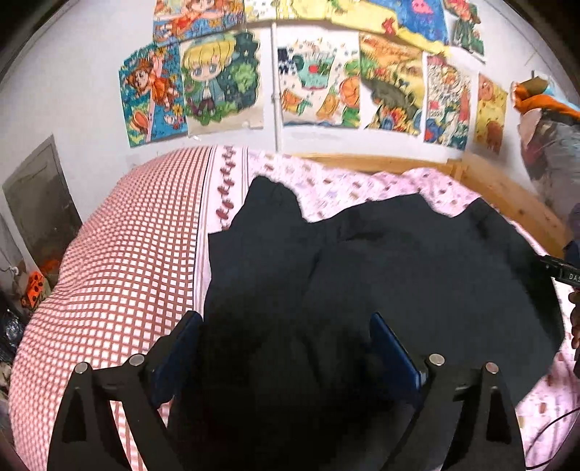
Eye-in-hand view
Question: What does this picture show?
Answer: A large black cloth lies over a bed with red-and-white and pink patterned bedding, with colourful pictures on the wall behind it and a black gripper in front.

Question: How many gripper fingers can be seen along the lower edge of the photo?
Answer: Two

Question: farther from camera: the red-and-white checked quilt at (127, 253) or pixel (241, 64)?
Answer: pixel (241, 64)

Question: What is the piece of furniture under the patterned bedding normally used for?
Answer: Sleeping or resting

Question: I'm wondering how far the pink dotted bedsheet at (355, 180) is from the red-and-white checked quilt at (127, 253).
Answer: 0.461 m

